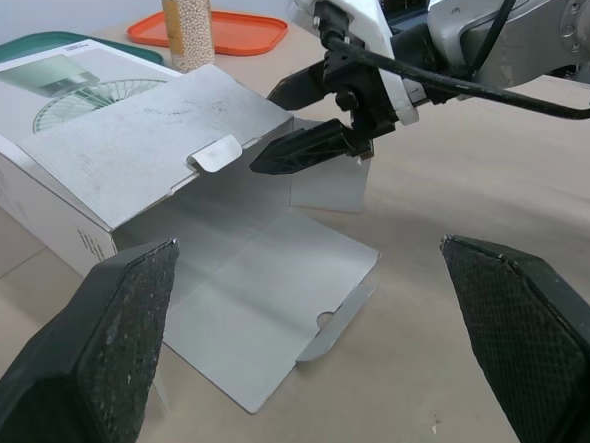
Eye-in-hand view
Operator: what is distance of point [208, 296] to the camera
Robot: 253 millimetres.
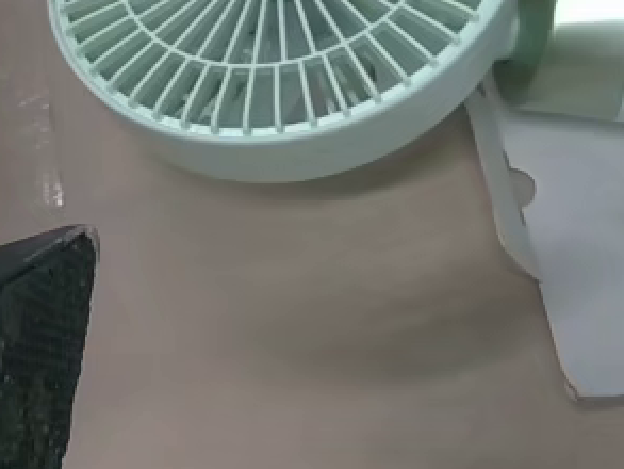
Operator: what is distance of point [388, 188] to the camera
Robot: 281 millimetres.
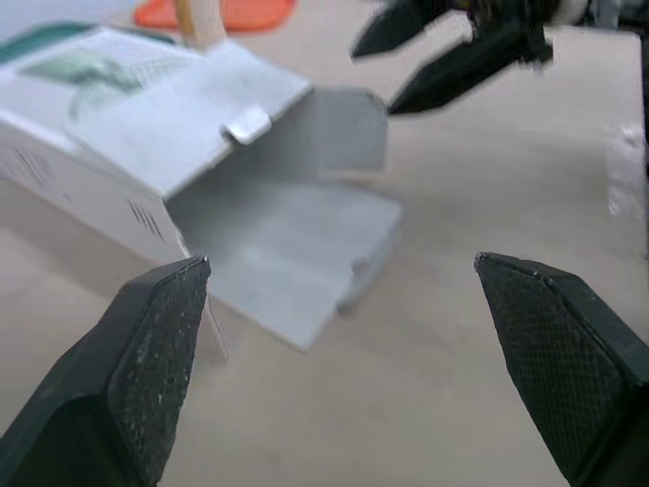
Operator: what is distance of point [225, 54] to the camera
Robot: 301 millimetres.
